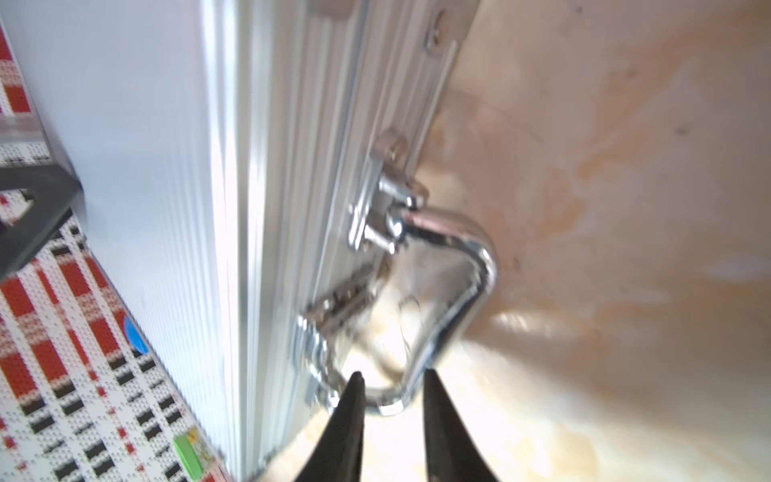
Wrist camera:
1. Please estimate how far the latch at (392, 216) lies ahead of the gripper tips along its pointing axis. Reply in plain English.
The approach-axis offset between the TCP and the latch at (392, 216) is 0.8 centimetres.
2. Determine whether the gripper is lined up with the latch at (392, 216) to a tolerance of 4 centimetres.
no
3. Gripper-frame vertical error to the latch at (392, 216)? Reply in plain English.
The up/down offset of the latch at (392, 216) from the tool axis, in gripper coordinates, is 5.9 centimetres up.
